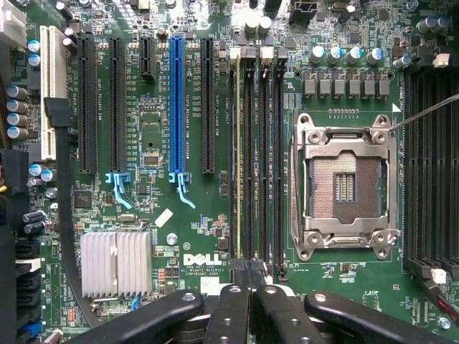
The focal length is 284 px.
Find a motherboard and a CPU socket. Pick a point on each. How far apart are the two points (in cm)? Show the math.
Motherboard: at (193, 215), depth ≈ 19.8 cm
CPU socket: at (344, 186), depth ≈ 19.8 cm
Gap in the image plane ≈ 10.8 cm
Depth gap = 19.8 - 19.8 = 0.0 cm
Straight-line distance = √(gap in the image plane² + depth gap²) = √(10.8² + 0.0²) = 10.8 cm
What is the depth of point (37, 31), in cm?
19.3
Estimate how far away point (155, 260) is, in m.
0.197
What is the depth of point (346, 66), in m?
0.199
